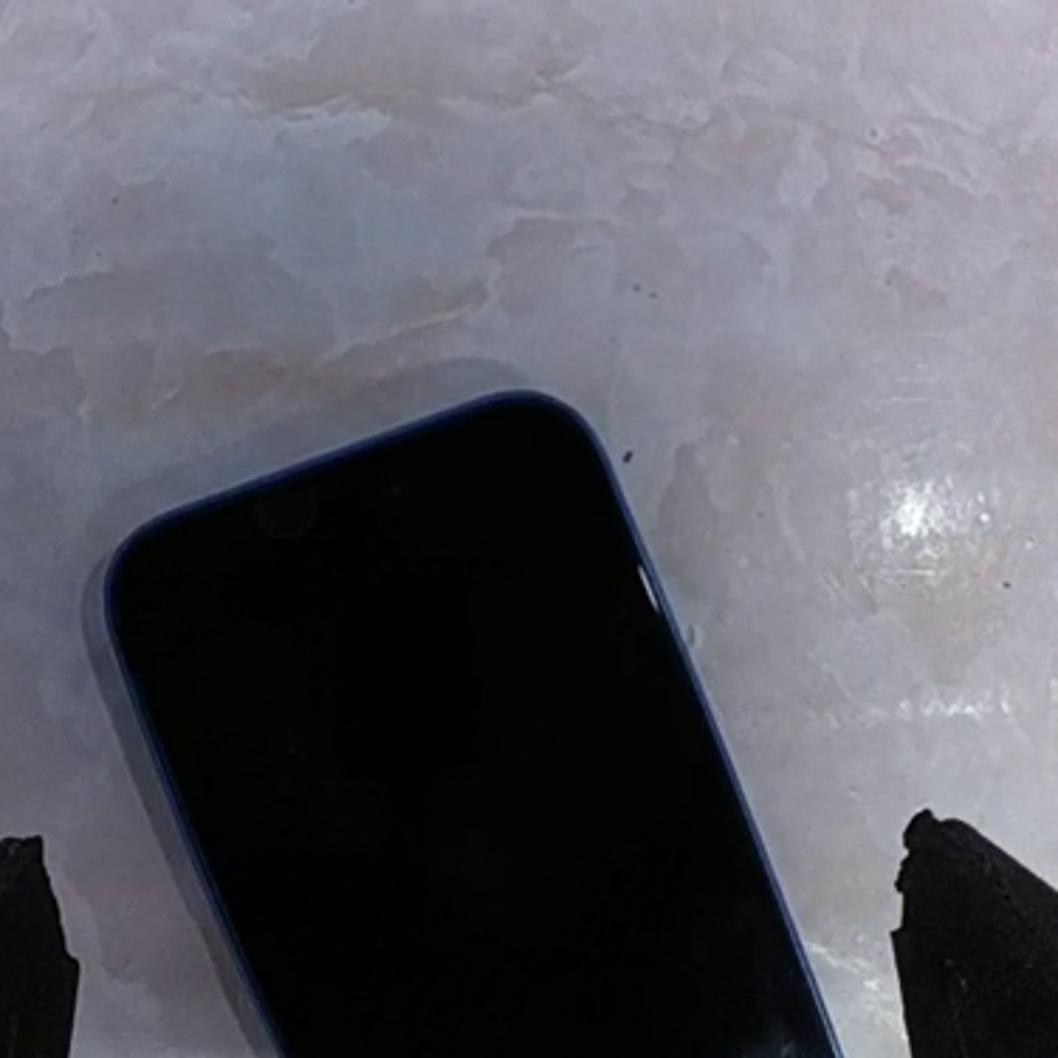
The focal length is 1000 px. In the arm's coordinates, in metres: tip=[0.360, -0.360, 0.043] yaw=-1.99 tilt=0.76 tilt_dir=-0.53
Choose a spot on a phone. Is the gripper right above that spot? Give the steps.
Phone: at (455, 797)
Spot straight below the gripper: (457, 856)
Gap right in the picture ≈ 0.000 m
Gap up in the picture ≈ 0.009 m
Picture right, in the arm's axes = (cos(yaw), sin(yaw)) = (cos(-1.99), sin(-1.99)) = (-0.407, -0.913)
Picture up, in the arm's axes = (-sin(yaw), cos(yaw)) = (0.913, -0.407)
Move = gap right × picture right + gap up × picture up = 0.000 × (-0.407, -0.913) + 0.009 × (0.913, -0.407) = (0.008, -0.004) m
Target = tip + move = (0.360, -0.360) + (0.008, -0.004) = (0.368, -0.364) m
Distance to move = √(0.008² + (-0.004)²) = 0.009 m
Lined up (within 0.02 m)? 0.009 < 0.02, so yes
